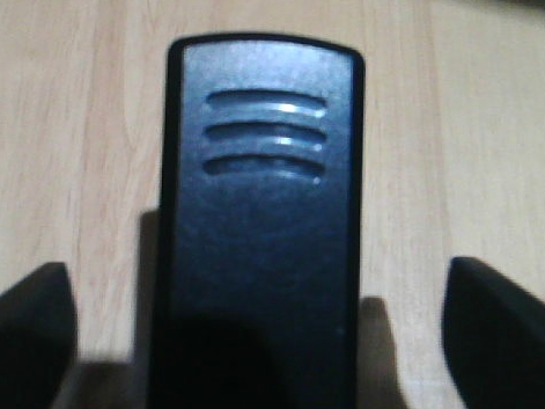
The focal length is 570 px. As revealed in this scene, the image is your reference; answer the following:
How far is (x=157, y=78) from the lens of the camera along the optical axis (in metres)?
0.176

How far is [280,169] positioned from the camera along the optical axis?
0.287 ft

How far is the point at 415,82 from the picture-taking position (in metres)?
0.189

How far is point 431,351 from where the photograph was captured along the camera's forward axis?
6.55 inches

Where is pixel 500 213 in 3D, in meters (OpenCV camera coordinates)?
(0.070, 0.003, 0.180)

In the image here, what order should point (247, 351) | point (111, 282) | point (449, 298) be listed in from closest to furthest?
point (247, 351) → point (449, 298) → point (111, 282)

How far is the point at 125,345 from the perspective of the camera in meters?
0.155

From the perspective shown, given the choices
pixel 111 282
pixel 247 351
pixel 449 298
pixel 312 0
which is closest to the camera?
pixel 247 351

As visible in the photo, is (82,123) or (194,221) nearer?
(194,221)

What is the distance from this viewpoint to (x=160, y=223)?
8.9 centimetres

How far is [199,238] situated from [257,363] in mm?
20

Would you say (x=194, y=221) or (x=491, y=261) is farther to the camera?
(x=491, y=261)

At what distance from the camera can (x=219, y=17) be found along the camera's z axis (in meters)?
0.185

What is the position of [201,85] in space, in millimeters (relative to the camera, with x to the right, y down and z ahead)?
(-11, -18, 86)

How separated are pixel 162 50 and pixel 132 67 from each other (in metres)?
0.011

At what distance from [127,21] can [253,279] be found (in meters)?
0.125

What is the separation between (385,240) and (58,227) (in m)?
0.094

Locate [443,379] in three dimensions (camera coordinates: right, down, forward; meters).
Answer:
(0.047, 0.048, 0.164)

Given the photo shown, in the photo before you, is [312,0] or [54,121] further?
[312,0]

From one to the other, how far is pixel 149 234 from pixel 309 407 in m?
0.088

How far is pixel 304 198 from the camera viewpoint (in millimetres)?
88

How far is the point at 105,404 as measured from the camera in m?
0.152

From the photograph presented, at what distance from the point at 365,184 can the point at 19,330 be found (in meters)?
0.113
